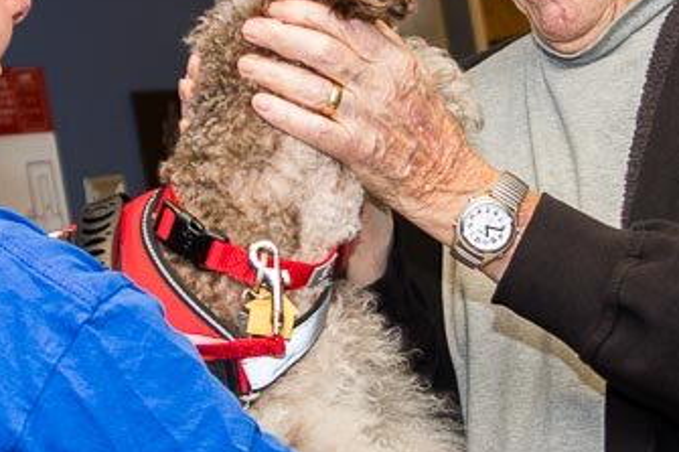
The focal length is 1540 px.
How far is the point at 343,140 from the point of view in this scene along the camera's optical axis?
151cm

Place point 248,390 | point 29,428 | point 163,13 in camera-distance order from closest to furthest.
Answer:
point 29,428 → point 248,390 → point 163,13

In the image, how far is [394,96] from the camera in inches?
60.1

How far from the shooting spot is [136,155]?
4479mm

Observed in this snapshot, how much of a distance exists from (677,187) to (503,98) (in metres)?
0.39

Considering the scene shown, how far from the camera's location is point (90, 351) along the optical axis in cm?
108

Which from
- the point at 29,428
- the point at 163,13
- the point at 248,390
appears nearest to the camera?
the point at 29,428

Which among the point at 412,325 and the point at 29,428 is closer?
the point at 29,428

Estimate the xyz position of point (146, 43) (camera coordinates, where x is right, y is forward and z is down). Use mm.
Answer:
(-577, 4599, -547)

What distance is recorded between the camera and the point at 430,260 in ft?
6.48

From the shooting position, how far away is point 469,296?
1.82 meters

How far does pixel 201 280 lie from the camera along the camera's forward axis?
1602 mm

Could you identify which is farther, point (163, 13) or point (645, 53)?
point (163, 13)

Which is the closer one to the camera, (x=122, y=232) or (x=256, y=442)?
(x=256, y=442)

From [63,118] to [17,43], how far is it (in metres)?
0.25

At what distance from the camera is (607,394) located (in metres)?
1.58

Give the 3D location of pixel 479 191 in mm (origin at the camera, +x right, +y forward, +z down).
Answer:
(135, 1485, -33)

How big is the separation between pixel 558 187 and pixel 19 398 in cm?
84

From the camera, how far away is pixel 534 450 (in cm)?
168

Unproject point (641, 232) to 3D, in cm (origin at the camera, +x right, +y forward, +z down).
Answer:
(28, 143, 1)

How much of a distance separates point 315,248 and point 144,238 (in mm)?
183

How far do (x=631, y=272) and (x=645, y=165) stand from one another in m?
0.22

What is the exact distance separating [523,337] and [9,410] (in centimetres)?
80
